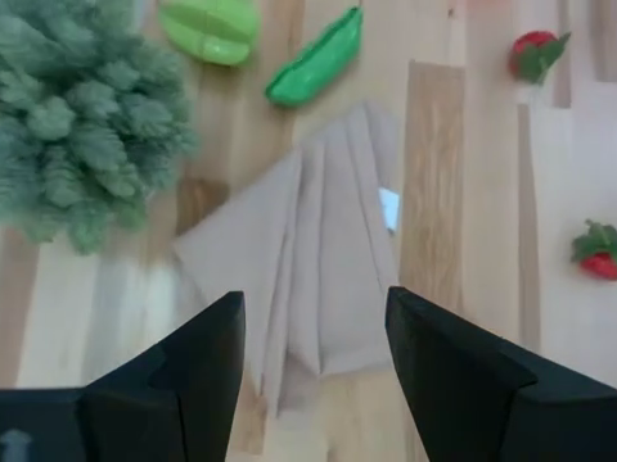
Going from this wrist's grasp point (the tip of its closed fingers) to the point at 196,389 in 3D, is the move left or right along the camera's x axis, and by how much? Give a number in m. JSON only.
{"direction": "left", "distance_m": 0.019}

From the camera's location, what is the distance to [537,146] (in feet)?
1.127

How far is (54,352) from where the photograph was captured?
276 mm

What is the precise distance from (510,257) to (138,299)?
0.278 metres

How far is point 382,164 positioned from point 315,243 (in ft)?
0.266

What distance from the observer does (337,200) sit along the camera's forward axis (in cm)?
29.8

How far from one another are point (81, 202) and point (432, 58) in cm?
28.9

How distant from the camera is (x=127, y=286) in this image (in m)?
0.290

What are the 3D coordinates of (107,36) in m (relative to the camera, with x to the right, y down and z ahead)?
(-0.101, -0.097, 0.200)

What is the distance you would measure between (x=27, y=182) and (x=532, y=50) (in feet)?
1.153

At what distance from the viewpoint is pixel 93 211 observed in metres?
0.205

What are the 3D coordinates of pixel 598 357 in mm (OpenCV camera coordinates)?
(212, 93, 319)

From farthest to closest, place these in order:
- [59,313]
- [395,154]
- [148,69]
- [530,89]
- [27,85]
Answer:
[530,89]
[395,154]
[59,313]
[148,69]
[27,85]

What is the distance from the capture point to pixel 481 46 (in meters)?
0.354

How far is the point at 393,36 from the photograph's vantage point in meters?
0.348

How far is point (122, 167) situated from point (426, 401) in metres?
0.176

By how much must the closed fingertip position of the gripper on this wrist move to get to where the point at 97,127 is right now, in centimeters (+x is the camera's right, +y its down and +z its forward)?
(-10.1, -6.9, 7.9)

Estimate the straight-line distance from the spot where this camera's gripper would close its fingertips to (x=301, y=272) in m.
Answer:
0.173

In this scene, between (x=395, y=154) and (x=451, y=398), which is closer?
(x=451, y=398)

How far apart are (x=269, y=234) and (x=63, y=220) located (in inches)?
4.92

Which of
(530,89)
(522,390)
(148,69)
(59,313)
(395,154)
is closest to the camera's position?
(522,390)

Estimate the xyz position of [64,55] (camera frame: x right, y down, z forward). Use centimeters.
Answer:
(-11.3, -8.2, 18.4)

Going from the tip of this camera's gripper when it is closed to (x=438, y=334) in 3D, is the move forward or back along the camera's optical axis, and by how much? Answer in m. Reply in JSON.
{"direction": "back", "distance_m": 0.031}

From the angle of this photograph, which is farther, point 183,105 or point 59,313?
point 59,313

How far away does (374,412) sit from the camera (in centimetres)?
29.4

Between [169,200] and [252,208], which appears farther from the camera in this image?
[169,200]

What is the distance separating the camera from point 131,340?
11.16 inches
